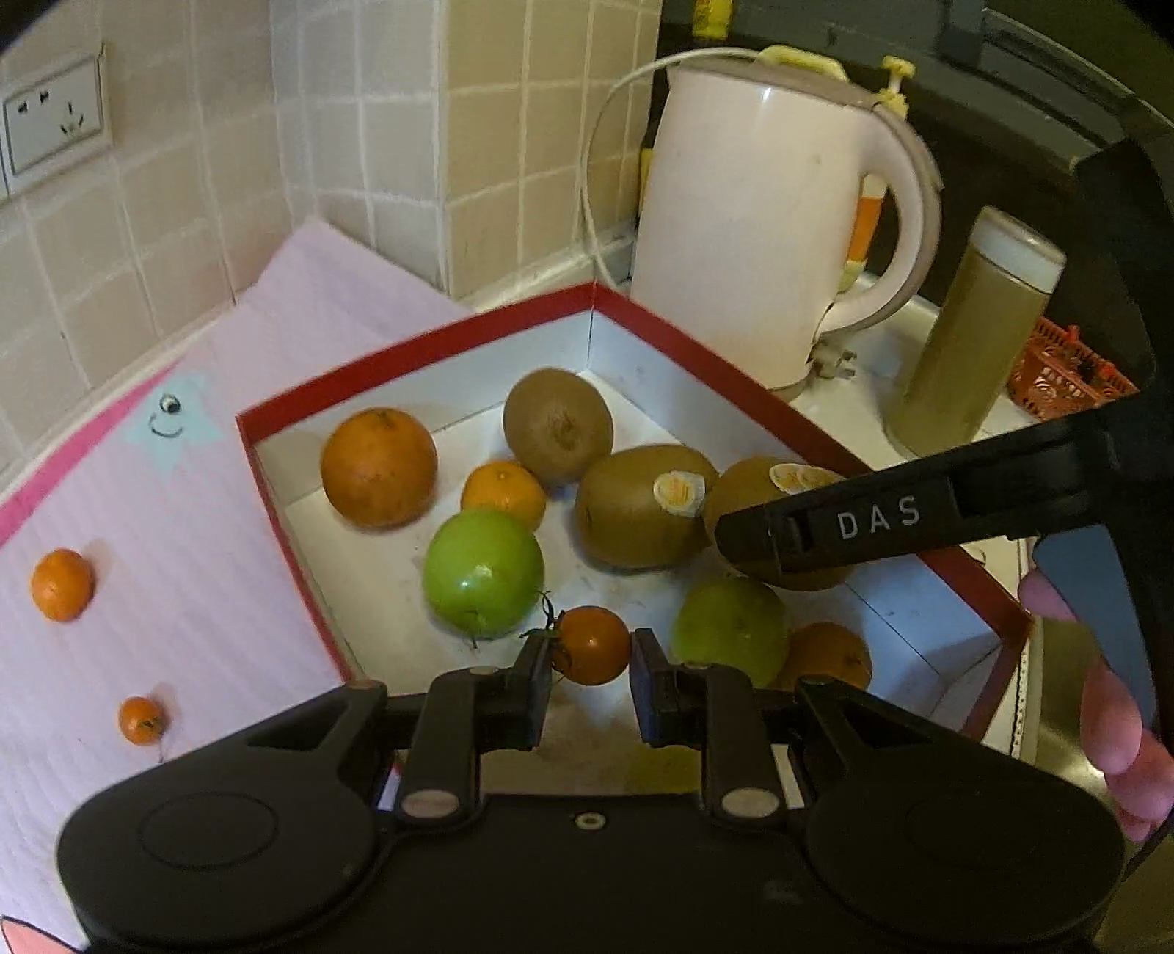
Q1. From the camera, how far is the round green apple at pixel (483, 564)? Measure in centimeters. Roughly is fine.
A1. 20 cm from the camera.

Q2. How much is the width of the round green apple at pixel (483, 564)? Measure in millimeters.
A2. Around 47 mm across.

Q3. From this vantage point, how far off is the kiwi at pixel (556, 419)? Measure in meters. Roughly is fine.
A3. 0.25 m or so.

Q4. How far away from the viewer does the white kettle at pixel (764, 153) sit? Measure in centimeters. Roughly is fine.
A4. It's about 26 cm away.

